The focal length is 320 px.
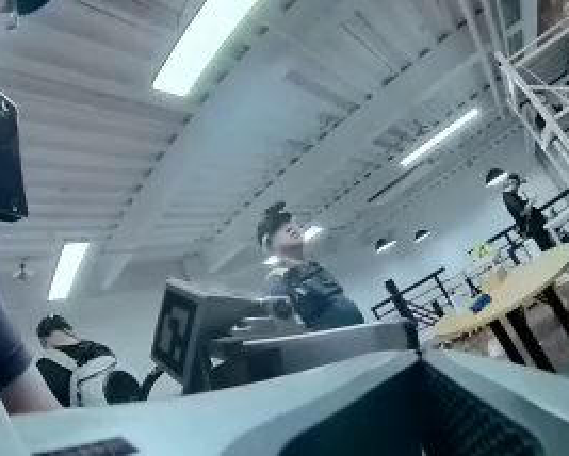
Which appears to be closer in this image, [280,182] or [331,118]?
[331,118]

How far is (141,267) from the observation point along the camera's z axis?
448.3 centimetres

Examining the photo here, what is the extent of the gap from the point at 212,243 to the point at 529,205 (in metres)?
4.40

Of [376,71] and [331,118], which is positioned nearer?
[376,71]

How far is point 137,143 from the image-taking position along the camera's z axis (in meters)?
2.74

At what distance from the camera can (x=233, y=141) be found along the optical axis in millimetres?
3195

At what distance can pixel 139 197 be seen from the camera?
3275mm

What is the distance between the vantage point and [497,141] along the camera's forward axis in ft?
11.24

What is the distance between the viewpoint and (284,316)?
0.28 metres

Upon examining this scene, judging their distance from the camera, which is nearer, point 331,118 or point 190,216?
point 331,118

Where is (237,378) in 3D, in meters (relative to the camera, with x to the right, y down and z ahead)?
(-0.033, 0.094, 0.210)

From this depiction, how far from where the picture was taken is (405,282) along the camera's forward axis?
4.41m

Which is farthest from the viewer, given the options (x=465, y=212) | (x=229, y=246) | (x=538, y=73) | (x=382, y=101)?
(x=229, y=246)

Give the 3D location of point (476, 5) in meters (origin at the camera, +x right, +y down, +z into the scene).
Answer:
(1.457, -1.890, 1.960)

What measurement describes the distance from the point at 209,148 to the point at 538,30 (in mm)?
2956

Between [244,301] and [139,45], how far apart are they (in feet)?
7.27

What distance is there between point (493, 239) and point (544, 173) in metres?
1.12

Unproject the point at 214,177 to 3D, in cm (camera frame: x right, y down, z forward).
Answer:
(-77.0, -52.5, 365.6)

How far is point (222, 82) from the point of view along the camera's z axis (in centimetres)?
241.5

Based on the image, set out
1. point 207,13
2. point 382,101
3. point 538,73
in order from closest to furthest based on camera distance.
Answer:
point 207,13
point 538,73
point 382,101

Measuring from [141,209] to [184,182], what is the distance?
66.4cm

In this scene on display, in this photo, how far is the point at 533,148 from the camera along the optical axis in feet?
10.20

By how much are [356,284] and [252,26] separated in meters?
3.88
